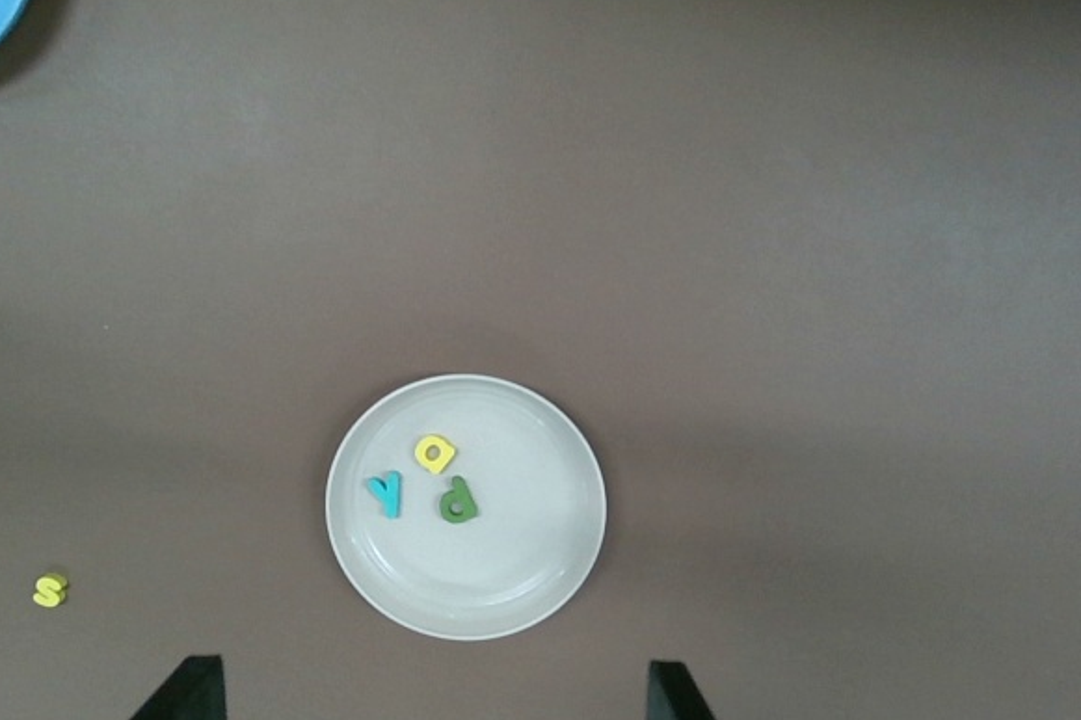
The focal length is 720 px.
18 inches wide hole, the plate seen at (454, 573) pass or not Answer: yes
